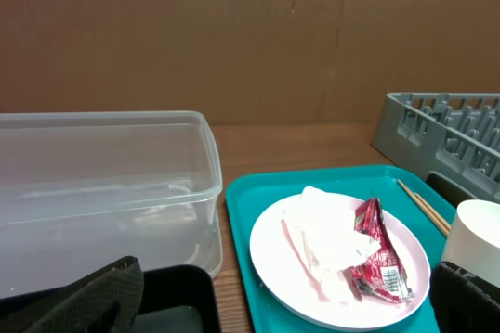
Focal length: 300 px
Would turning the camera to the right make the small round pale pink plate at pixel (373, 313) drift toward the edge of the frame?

No.

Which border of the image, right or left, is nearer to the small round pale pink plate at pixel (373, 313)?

Right.

